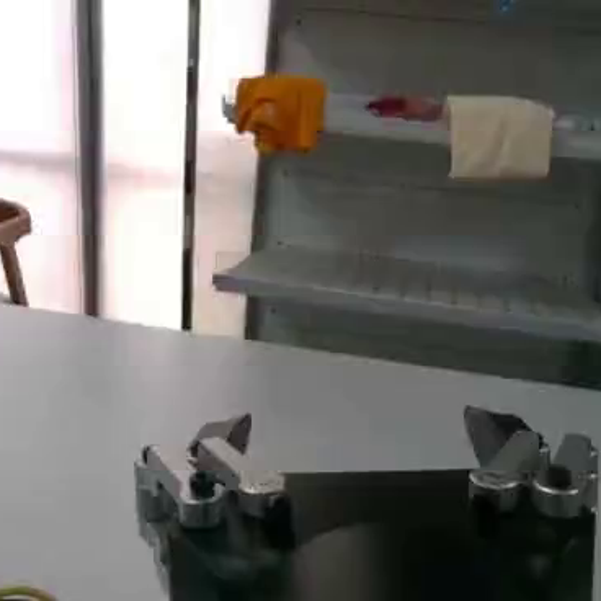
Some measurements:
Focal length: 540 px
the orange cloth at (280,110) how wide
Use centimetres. 18.5
